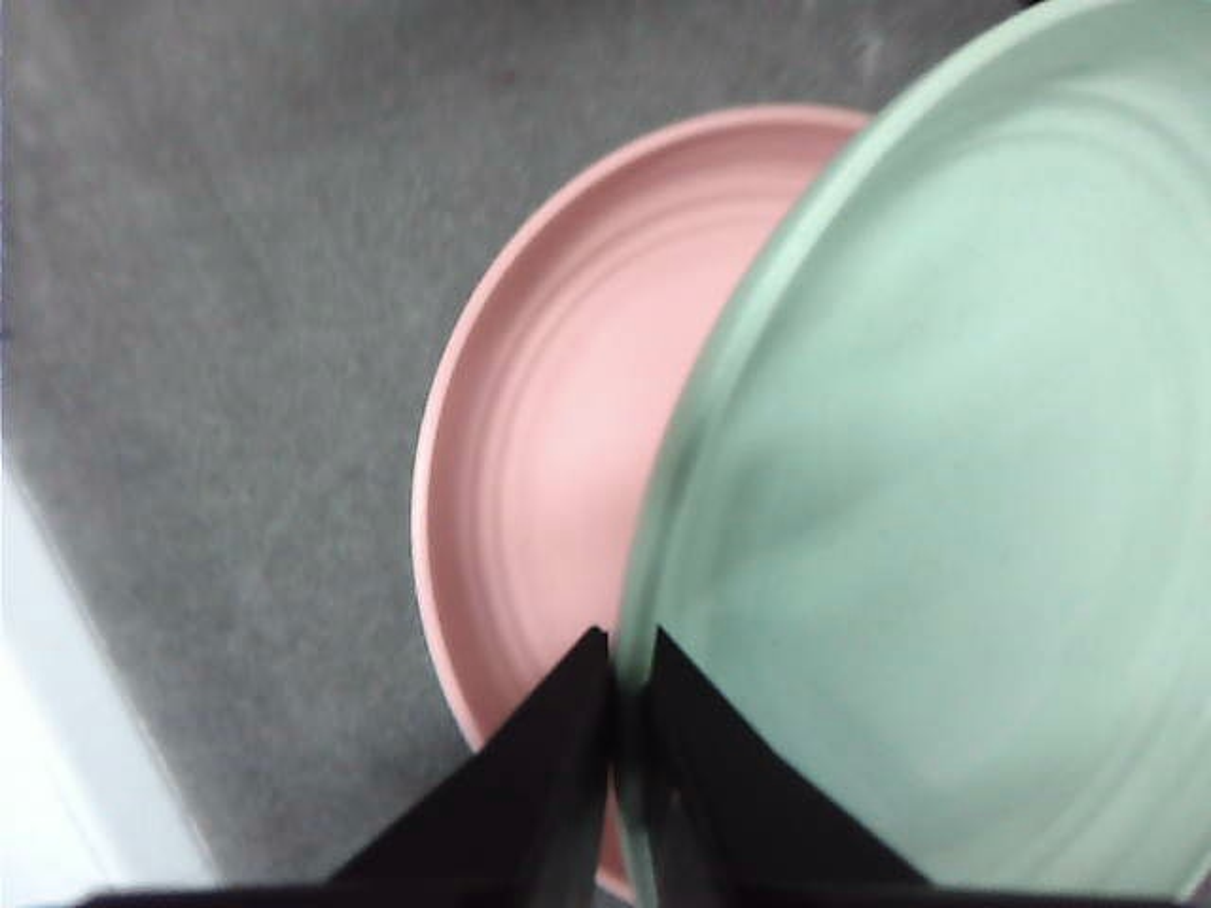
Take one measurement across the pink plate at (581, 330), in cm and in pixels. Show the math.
Real span: about 15.3 cm
Opposite edges: (438, 671), (714, 114)
Span in pixels = sqrt((714 - 438)^2 + (671 - 114)^2) = 622 px
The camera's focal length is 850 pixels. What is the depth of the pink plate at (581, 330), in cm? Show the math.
Distance from the camera = focal length * real span / span in pixels = 850 * 15.3 / 622 = 20.9 cm
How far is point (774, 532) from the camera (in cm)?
13.1
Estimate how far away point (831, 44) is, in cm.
25.8
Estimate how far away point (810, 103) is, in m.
0.25
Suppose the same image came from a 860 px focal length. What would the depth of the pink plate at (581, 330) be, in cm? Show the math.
Distance from the camera = focal length * real span / span in pixels = 860 * 15.3 / 622 = 21.2 cm
